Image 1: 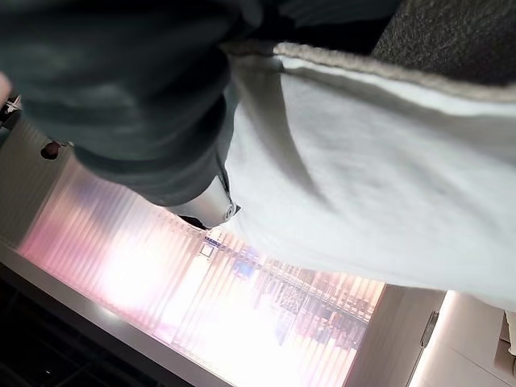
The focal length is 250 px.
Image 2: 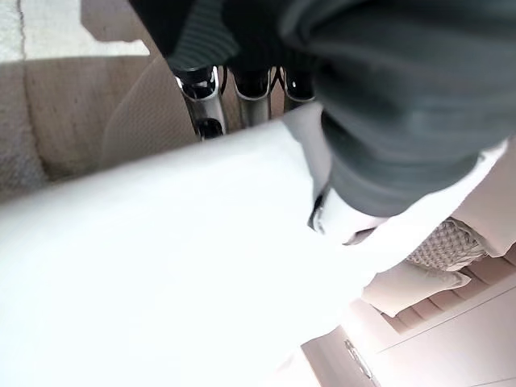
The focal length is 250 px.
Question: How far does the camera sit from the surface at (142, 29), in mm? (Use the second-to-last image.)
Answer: The estimated depth of the surface at (142, 29) from the camera is 105mm.

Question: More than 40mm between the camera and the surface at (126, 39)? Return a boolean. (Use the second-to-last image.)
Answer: true

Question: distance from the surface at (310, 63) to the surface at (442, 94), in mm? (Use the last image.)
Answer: Taking depth into account, the surface at (310, 63) and the surface at (442, 94) are 57mm apart.

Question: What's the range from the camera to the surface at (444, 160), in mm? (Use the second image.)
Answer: Measured from the camera, the surface at (444, 160) is 83mm away.

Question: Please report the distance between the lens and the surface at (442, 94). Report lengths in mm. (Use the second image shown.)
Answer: The range from the camera to the surface at (442, 94) is 65mm.

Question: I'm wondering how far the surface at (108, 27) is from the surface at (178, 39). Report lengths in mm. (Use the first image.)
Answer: The distance from the surface at (178, 39) to the surface at (108, 27) is 27mm.

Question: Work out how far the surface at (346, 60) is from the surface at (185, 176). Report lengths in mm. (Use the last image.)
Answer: Straight-line distance, the surface at (346, 60) to the surface at (185, 176): 81mm.

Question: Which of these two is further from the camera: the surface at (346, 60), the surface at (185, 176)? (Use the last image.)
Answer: Between the surface at (346, 60) and the surface at (185, 176), the greater distance from the camera belongs to the surface at (185, 176).

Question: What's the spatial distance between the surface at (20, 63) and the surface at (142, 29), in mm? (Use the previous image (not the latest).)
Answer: A string stretched from the surface at (20, 63) to the surface at (142, 29) would measure 61mm.

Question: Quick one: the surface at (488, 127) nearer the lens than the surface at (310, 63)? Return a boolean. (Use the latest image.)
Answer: true

